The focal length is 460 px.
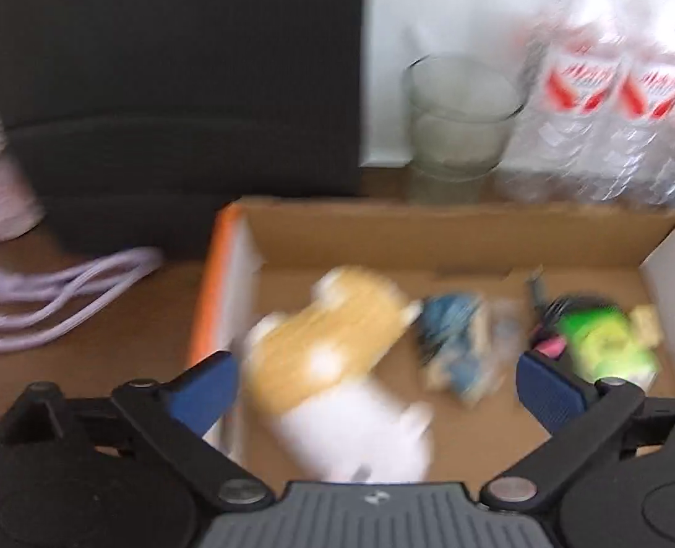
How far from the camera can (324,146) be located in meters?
0.251

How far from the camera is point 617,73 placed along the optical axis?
257 mm

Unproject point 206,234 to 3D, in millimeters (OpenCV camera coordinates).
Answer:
(-93, -27, 320)

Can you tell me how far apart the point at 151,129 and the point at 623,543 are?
10.93 inches

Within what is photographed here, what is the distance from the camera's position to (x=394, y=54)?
31.5cm

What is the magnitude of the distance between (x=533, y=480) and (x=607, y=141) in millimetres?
326

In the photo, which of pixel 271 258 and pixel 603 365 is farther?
pixel 271 258

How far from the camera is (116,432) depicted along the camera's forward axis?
0.088 m

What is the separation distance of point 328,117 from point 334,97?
1.4 cm

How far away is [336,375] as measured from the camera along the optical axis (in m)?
0.236

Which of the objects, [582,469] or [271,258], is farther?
[271,258]

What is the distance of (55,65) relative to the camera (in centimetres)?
21.0

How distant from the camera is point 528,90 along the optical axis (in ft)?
0.942

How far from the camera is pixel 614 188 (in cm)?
34.3

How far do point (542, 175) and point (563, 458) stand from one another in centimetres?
31.9

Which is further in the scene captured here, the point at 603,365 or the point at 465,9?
the point at 465,9

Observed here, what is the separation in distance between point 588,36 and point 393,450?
275mm

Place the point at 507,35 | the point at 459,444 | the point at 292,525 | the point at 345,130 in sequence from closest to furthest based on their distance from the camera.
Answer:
the point at 292,525 < the point at 345,130 < the point at 459,444 < the point at 507,35

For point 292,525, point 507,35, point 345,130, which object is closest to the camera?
point 292,525

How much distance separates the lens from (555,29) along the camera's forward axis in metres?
0.244

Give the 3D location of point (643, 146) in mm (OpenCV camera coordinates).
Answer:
(241, -98, 299)

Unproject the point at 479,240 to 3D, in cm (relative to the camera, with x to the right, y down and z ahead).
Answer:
(9.4, -2.2, 29.8)

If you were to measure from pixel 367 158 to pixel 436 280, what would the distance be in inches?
5.31
